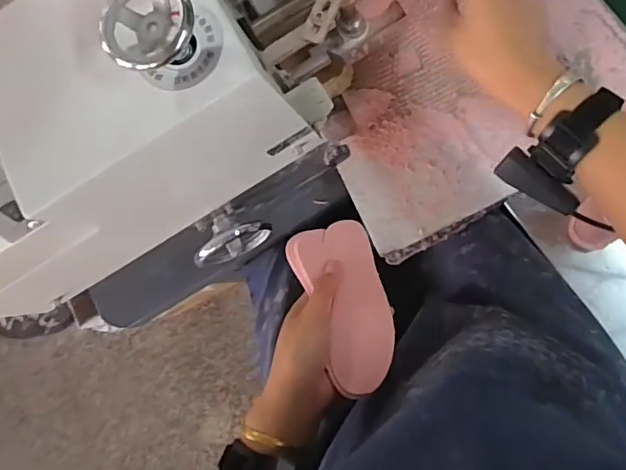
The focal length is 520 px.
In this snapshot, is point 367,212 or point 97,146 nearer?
point 97,146

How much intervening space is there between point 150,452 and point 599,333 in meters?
1.223

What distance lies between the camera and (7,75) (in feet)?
1.419

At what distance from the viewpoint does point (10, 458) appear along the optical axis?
59.57 inches

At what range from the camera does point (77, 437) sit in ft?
4.854

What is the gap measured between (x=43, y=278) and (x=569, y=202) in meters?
0.514

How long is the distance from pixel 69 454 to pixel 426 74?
4.498 ft

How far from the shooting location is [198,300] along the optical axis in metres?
1.432

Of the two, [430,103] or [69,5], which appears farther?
[430,103]

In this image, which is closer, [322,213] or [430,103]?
[430,103]

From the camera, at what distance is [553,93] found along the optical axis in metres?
0.374

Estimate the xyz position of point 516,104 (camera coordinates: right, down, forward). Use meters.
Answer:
(0.161, -0.103, 0.388)

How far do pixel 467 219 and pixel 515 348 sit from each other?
20.1cm

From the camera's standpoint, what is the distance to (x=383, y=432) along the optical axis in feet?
1.182

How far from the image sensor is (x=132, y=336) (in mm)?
1466

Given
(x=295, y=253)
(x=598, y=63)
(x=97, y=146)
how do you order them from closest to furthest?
1. (x=97, y=146)
2. (x=295, y=253)
3. (x=598, y=63)

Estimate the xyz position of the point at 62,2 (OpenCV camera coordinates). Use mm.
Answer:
(-196, -185, 415)

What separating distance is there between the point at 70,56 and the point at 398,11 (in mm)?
310

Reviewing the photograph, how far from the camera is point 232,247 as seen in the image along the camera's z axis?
2.169ft

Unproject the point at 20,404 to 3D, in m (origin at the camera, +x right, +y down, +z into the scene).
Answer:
(-0.761, 0.436, 1.512)

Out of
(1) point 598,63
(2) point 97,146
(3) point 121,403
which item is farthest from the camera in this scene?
(3) point 121,403

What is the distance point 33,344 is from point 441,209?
131.4 cm

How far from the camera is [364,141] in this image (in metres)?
0.624
